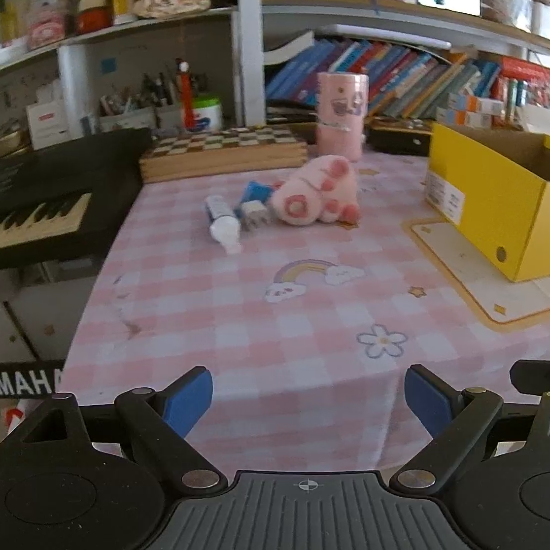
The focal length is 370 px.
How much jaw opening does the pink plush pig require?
Around 3.9in.
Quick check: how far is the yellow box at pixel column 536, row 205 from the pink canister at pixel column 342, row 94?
Around 15.7in.
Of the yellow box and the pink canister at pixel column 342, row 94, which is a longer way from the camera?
The pink canister.
